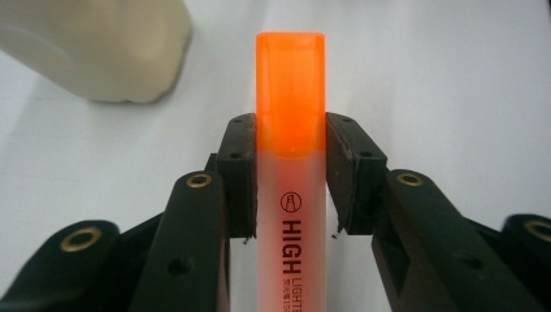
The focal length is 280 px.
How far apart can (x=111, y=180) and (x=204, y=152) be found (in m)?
0.064

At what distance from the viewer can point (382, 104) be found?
0.167 metres

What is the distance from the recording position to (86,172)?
185 millimetres

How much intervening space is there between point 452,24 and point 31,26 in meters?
0.227

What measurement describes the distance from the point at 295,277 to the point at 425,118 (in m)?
0.117

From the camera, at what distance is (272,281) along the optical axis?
10.0 centimetres

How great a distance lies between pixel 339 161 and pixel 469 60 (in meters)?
0.139

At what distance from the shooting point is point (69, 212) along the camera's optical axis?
0.579 ft

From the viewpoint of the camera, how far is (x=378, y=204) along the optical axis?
80 millimetres

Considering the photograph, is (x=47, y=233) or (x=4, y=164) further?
(x=4, y=164)

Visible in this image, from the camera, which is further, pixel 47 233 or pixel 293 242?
pixel 47 233

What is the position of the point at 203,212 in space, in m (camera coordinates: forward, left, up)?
(0.064, 0.016, -0.013)

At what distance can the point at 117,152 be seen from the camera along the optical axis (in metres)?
0.186

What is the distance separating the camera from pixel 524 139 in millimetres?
147

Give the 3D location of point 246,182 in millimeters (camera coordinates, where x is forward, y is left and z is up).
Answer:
(78, 8, -7)

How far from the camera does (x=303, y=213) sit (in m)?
0.096

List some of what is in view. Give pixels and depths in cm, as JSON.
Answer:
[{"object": "highlighter", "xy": [290, 117], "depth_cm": 9.6}]

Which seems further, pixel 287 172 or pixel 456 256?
pixel 287 172
